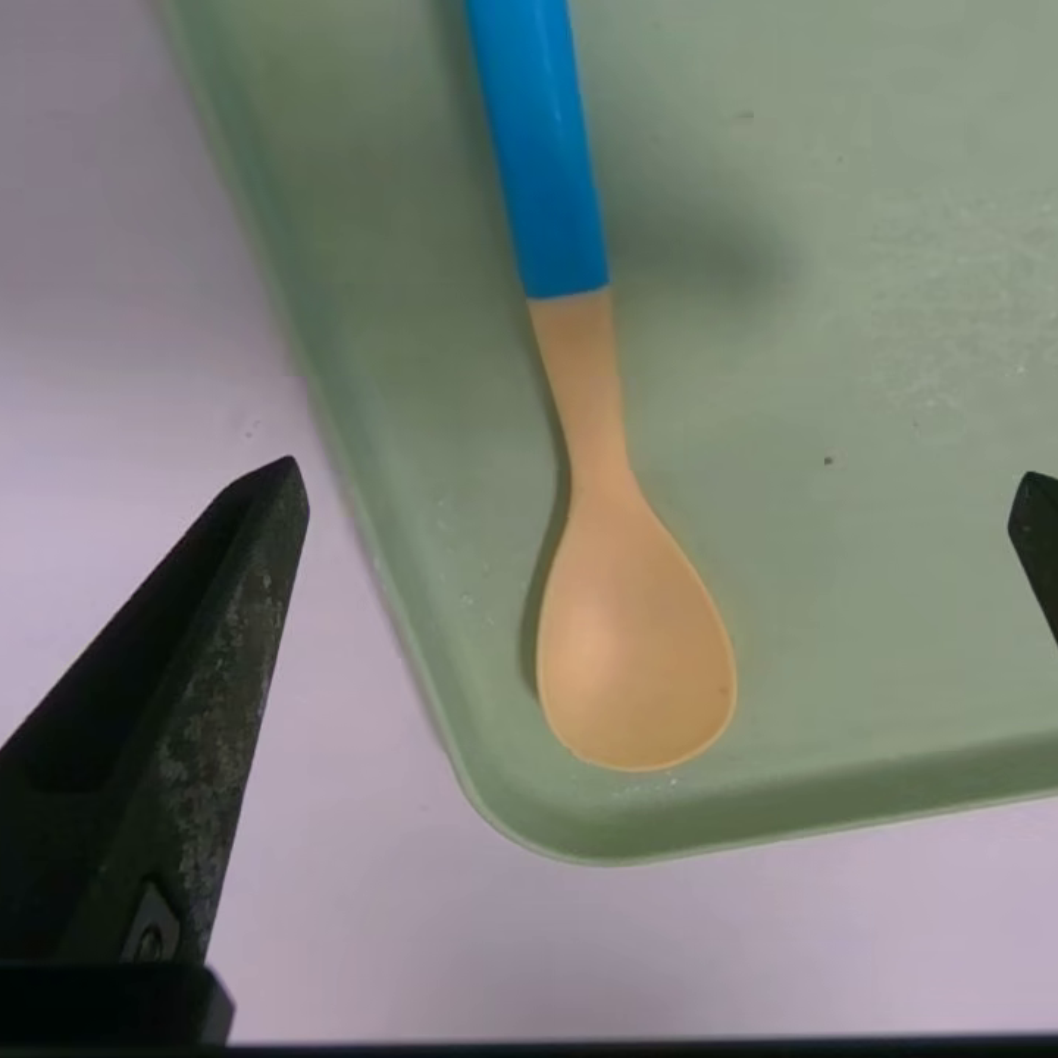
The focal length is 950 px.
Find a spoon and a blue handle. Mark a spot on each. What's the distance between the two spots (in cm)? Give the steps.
Spoon: pixel (638, 685), depth ≈ 19.9 cm
Blue handle: pixel (520, 49), depth ≈ 13.5 cm
Difference across the image ≈ 10.3 cm
Depth difference = 19.9 − 13.5 = 6.4 cm
Distance = √(difference across the image² + depth difference²) = √(10.3² + 6.4²) = 12.1 cm
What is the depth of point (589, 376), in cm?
16.6
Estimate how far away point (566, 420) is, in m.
0.172
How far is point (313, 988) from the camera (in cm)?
26.3
